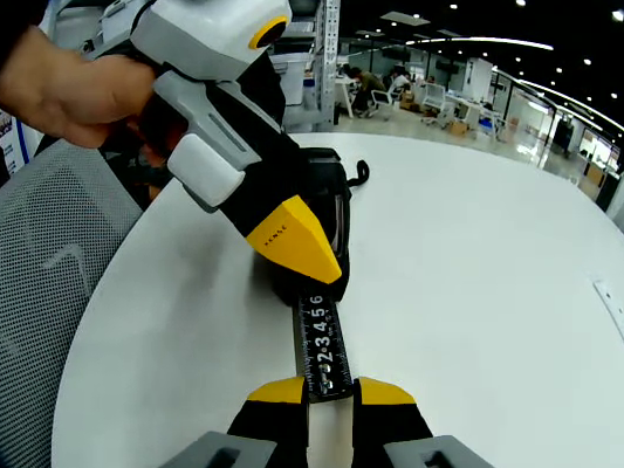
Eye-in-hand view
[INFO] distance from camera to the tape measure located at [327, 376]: 4.4 in
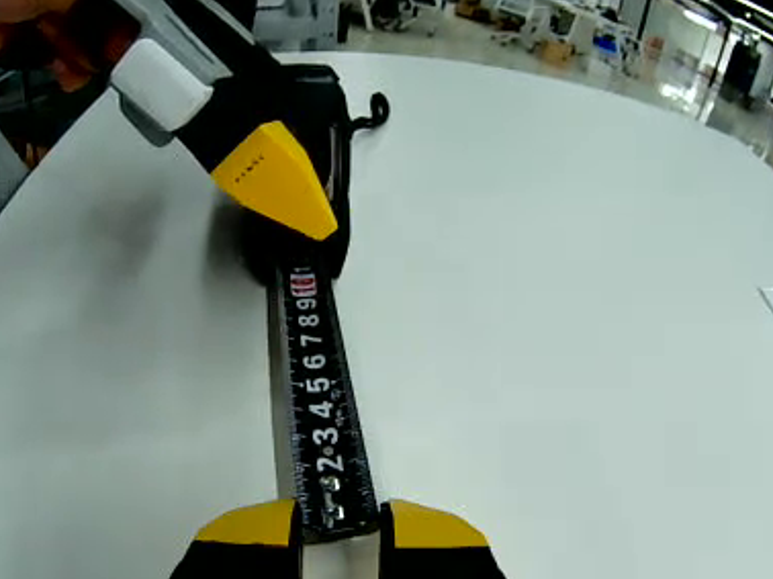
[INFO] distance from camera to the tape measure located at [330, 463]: 4.7 in
